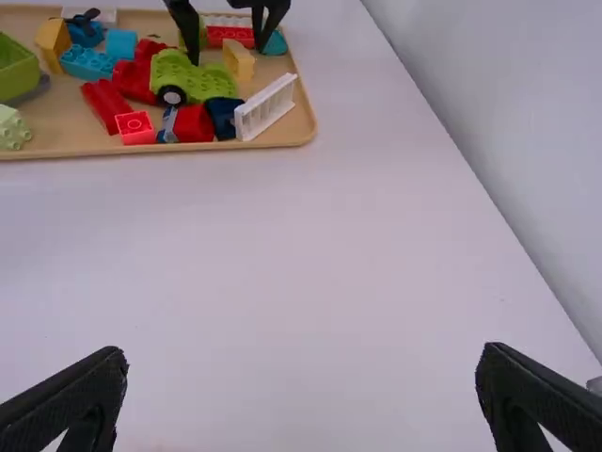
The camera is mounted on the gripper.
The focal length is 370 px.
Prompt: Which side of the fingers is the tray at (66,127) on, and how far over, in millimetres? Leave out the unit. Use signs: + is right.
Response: -250

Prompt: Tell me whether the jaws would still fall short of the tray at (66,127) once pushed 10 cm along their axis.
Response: Yes

